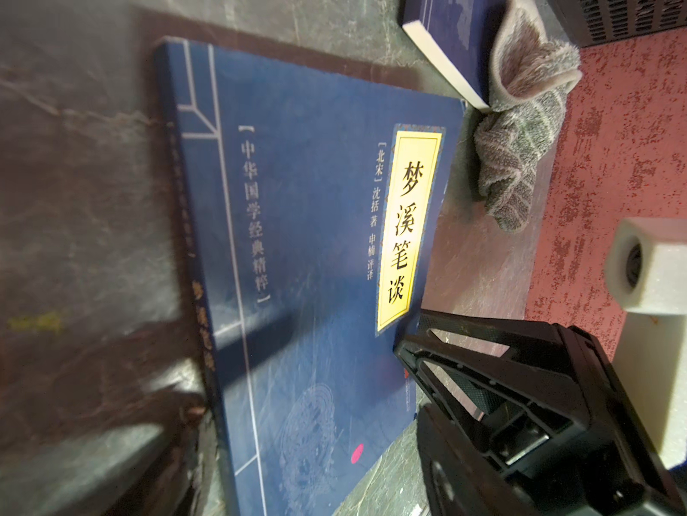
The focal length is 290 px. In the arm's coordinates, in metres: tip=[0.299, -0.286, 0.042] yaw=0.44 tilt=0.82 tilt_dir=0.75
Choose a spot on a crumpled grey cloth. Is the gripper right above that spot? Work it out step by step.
Crumpled grey cloth: at (519, 134)
Going straight down, the gripper lands at: (281, 392)
Gap right in the image ≈ 0.206 m
Gap up in the image ≈ 0.101 m
Image right, in the arm's axes = (cos(yaw), sin(yaw)) = (cos(0.44), sin(0.44)) = (0.905, 0.426)
Image up, in the arm's axes = (-sin(yaw), cos(yaw)) = (-0.426, 0.905)
Move = gap right * image right + gap up * image up = 0.206 * (0.905, 0.426) + 0.101 * (-0.426, 0.905) = (0.143, 0.179) m
Goal = tip + move = (0.299, -0.286) + (0.143, 0.179) = (0.442, -0.107) m
Length of the move = sqrt(0.143^2 + 0.179^2) = 0.229 m
Lined up (within 0.02 m)? 0.229 >= 0.02, so no
